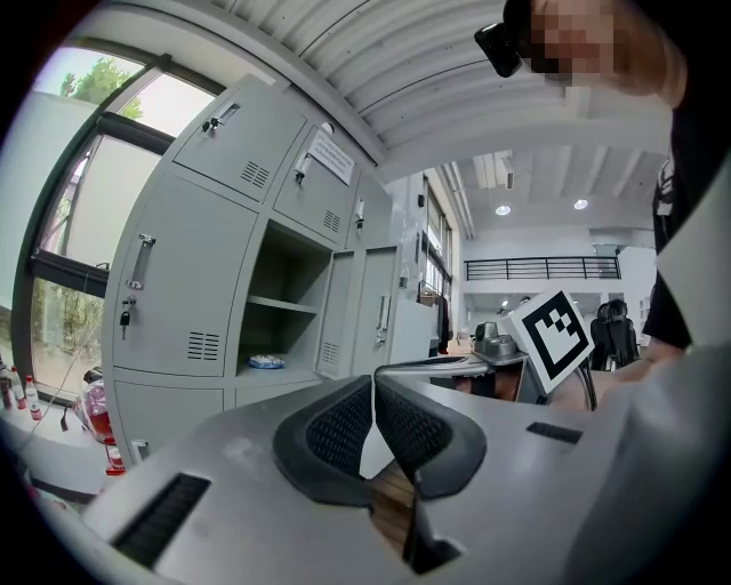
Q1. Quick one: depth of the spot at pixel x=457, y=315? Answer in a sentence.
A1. From the viewpoint of this photo, the spot at pixel x=457, y=315 is 212.1 inches away.

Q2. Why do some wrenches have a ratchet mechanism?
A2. It lets you keep turning a fastener by swinging the handle back and forth without taking the wrench off.

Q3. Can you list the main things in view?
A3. Lockers, keys, gripper, black-and-white marker, windows, bottles, person

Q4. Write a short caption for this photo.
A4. Gripper facing an open grey locker

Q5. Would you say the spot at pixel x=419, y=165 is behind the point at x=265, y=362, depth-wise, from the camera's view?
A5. Yes

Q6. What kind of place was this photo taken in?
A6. It is a bright indoor space with large windows, a white ribbed ceiling and an upper level with a railing.

